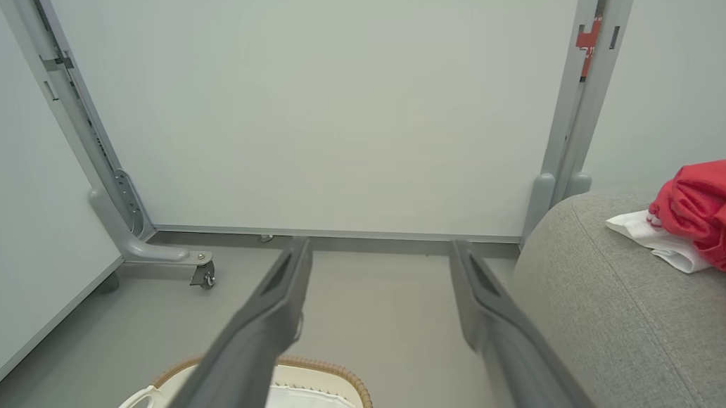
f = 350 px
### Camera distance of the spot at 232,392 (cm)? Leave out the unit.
6.1

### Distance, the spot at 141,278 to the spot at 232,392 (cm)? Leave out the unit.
104.8

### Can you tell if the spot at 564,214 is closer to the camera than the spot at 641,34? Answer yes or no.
Yes.

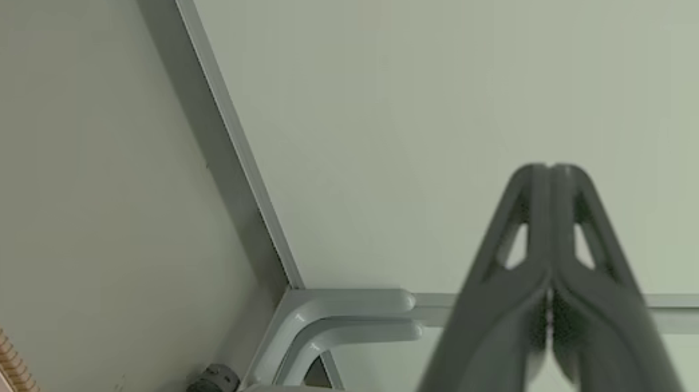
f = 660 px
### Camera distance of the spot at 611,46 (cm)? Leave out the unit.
68.0

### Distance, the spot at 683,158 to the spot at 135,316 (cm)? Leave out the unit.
67.9

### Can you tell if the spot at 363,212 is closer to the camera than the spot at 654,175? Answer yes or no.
No.

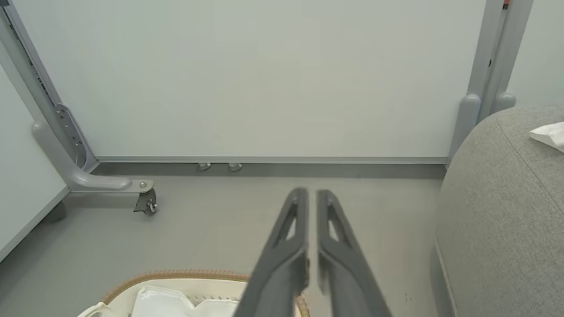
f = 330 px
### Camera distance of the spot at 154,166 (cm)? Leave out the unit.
105.2

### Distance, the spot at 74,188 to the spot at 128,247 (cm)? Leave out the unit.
24.1

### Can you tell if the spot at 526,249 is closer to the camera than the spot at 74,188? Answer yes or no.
Yes.

